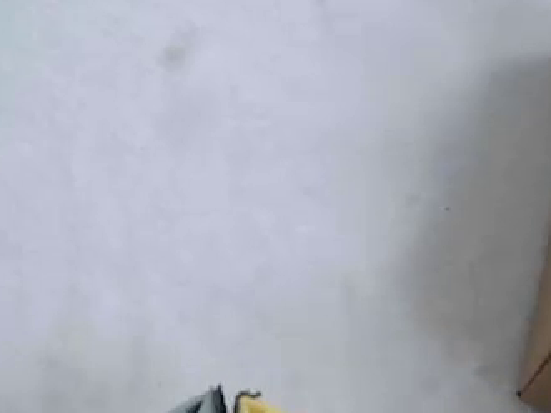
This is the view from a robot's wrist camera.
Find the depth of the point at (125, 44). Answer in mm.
271 millimeters
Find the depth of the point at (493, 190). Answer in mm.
241 millimeters
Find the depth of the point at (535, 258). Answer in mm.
225 millimeters
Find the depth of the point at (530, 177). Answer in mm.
246 millimeters
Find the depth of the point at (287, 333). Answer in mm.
202 millimeters
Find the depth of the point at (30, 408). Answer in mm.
184 millimeters
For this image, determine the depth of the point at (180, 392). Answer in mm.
189 millimeters
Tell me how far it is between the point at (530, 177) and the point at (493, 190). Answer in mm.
15 millimeters
